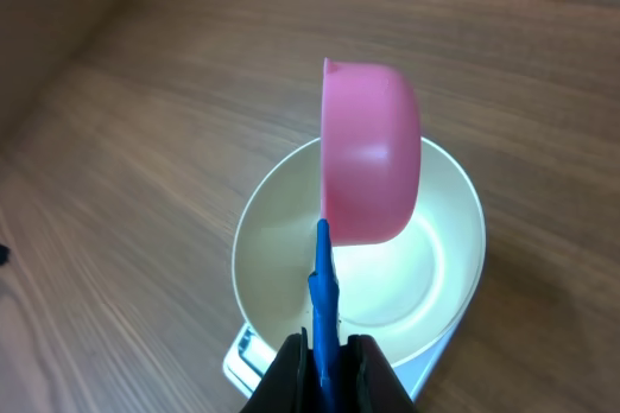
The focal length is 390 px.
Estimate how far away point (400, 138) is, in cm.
13.4
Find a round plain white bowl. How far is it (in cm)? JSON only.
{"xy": [410, 277], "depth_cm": 28.5}
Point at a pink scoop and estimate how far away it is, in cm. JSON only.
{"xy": [369, 113], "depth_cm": 13.4}
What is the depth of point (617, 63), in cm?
33.4
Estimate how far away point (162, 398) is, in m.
0.37
